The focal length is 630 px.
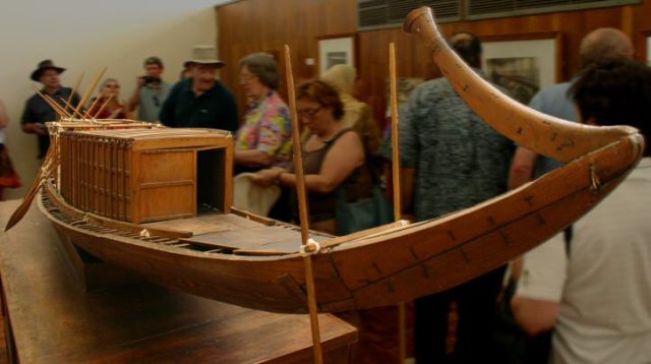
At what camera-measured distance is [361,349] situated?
3486mm

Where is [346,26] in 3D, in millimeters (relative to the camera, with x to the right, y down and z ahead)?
(192, -1430, 5812)

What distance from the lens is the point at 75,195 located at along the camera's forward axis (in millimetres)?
2432

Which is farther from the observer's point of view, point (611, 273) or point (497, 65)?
point (497, 65)

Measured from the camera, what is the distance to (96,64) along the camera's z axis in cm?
812

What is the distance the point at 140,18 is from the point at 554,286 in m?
8.03

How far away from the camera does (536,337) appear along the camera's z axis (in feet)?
4.70

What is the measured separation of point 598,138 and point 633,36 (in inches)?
108

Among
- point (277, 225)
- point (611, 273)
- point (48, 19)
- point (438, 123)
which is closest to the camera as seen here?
point (611, 273)

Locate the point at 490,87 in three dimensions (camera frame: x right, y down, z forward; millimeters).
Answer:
(359, -205, 1370)

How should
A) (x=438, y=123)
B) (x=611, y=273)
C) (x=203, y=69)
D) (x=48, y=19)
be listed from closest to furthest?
(x=611, y=273) → (x=438, y=123) → (x=203, y=69) → (x=48, y=19)

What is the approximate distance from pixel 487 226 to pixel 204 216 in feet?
4.11

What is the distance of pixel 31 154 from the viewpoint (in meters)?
7.69

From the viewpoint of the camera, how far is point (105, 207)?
84.1 inches

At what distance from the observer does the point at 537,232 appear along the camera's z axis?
42.8 inches

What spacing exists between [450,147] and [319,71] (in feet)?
12.9

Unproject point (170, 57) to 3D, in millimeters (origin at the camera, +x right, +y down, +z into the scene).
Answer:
(-2103, -1689, 8547)

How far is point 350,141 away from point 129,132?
0.98m

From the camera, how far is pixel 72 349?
1.67 m

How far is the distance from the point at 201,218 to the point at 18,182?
524 cm

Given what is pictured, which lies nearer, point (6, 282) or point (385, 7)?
point (6, 282)

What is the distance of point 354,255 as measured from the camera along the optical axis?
1.26 m

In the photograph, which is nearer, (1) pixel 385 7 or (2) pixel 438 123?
(2) pixel 438 123
